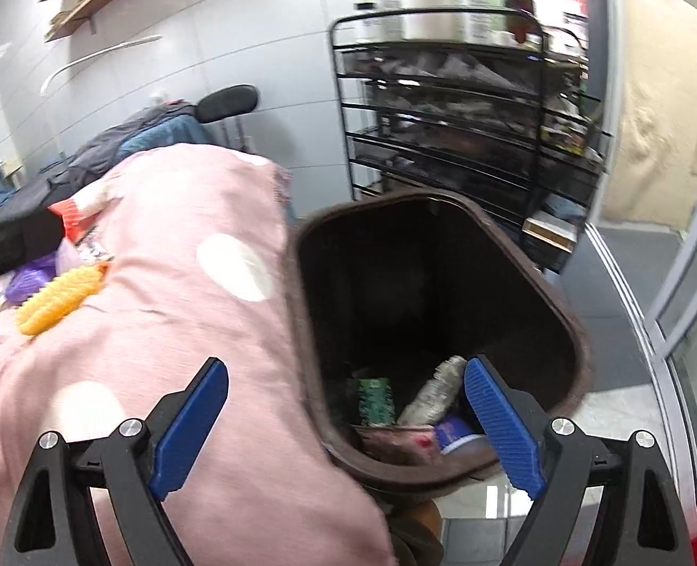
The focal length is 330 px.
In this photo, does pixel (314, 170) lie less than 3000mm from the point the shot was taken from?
yep

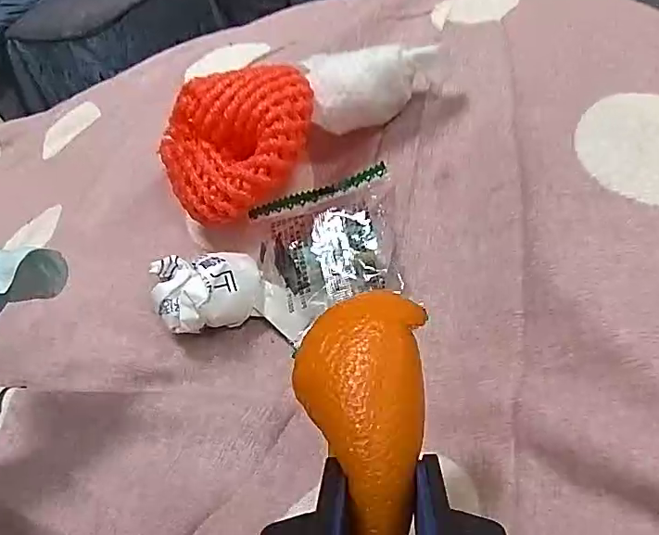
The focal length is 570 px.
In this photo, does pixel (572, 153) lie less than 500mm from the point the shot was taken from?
yep

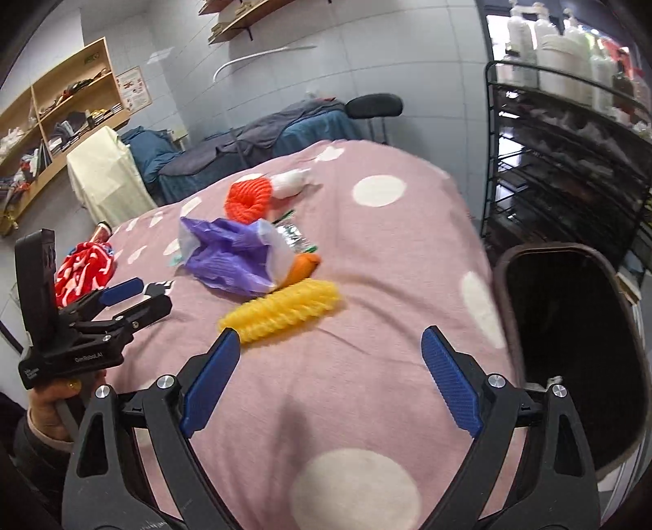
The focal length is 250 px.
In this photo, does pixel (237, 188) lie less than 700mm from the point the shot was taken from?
yep

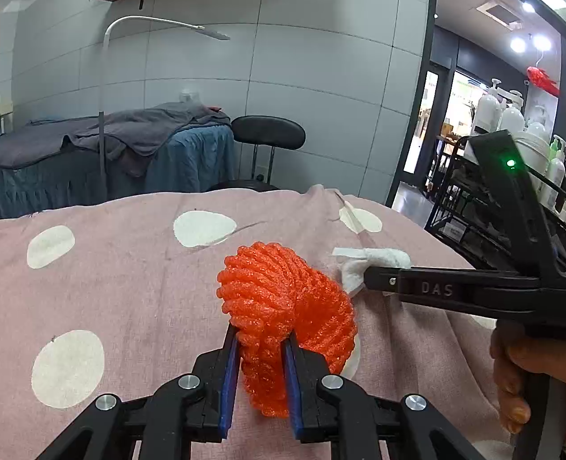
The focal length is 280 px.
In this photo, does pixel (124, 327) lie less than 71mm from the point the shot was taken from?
nope

